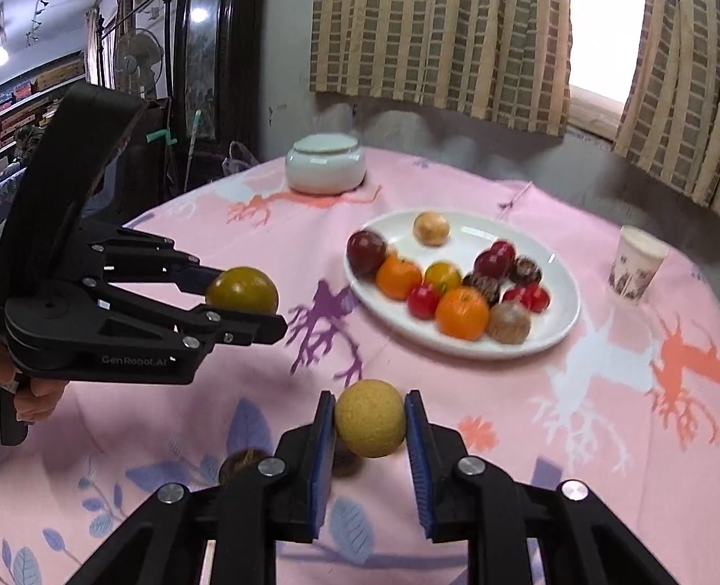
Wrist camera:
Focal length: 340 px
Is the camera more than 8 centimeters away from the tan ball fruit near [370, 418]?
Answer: Yes.
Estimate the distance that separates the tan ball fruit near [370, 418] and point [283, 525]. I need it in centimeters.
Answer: Measured in 3D, the distance from the tan ball fruit near [370, 418] to point [283, 525] is 5.0 centimeters.
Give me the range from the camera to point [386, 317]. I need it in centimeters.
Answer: From the viewpoint of this photo, point [386, 317] is 27.7 centimeters away.
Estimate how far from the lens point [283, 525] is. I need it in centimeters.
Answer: Point [283, 525] has a depth from the camera of 5.8 centimeters.
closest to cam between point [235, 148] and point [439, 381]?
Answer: Comparing how far point [235, 148] and point [439, 381] are from the camera, the nearer is point [439, 381].
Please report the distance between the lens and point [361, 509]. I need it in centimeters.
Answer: Measured from the camera, point [361, 509] is 18.3 centimeters away.
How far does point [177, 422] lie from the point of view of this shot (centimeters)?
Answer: The distance from the camera to point [177, 422] is 22.7 centimeters.
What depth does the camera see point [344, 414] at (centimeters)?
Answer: The depth at point [344, 414] is 10.6 centimeters.
